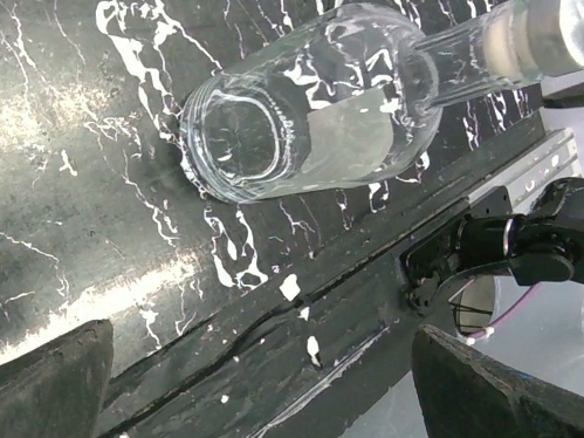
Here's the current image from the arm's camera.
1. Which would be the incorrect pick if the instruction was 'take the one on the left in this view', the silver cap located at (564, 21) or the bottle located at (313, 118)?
the silver cap
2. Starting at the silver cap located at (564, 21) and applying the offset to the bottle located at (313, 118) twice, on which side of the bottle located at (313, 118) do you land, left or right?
left
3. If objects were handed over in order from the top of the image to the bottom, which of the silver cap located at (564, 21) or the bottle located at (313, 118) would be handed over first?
the silver cap
